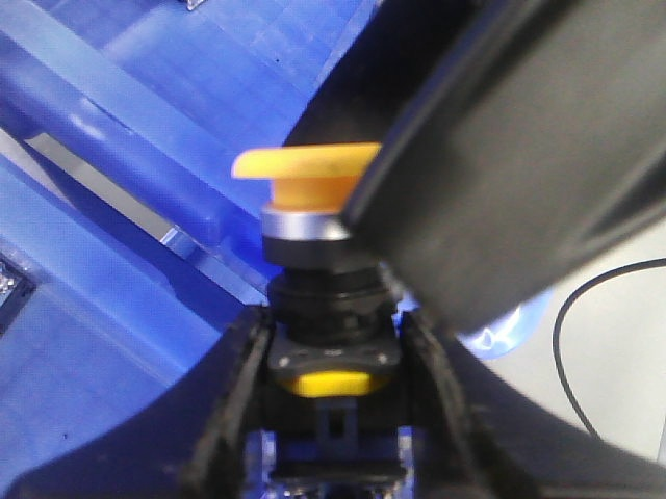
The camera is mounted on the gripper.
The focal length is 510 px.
Query: Is it pixel (x=323, y=209) or pixel (x=591, y=70) that's closer to the camera? Reply in plain English.
Result: Pixel (x=591, y=70).
Query: How far apart are pixel (x=412, y=359) and pixel (x=455, y=166) in real space, point to point? Reply in plain English.
Result: Just about 4.3 cm.
Query: What's the distance to pixel (x=509, y=265) from the camera position? Reply in plain English.
Result: Roughly 8.2 cm.
